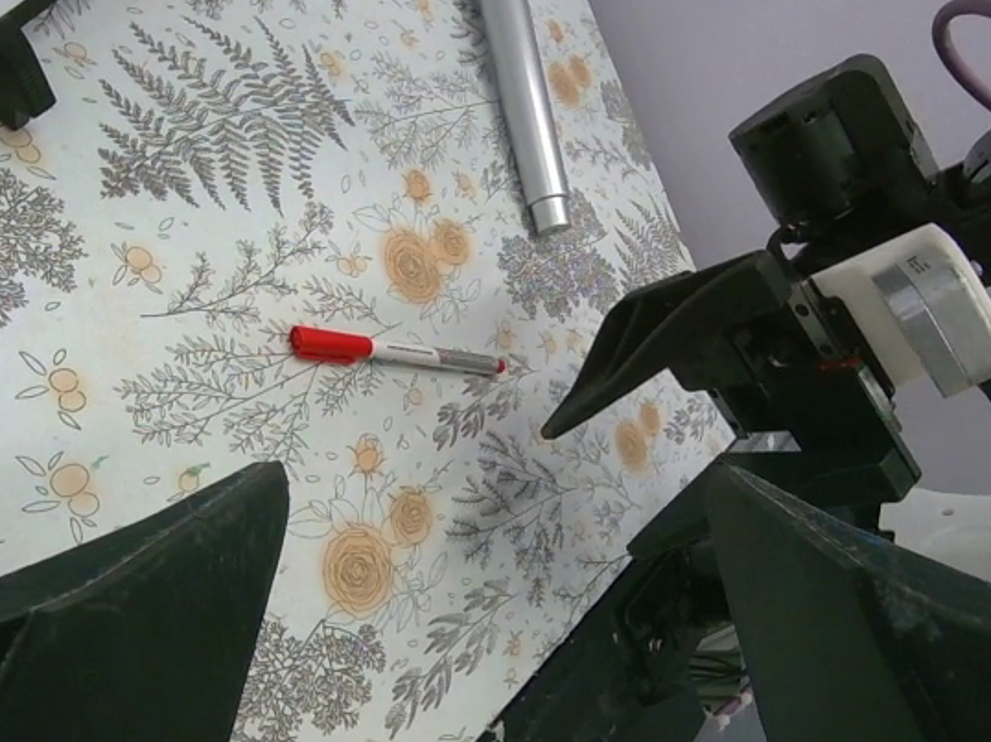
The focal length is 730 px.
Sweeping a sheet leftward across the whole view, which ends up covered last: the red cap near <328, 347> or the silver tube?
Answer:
the red cap
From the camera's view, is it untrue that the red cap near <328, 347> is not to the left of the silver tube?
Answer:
yes
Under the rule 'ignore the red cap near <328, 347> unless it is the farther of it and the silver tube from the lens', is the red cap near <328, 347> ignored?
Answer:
yes
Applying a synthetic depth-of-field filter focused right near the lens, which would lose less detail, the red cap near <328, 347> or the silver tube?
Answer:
the red cap
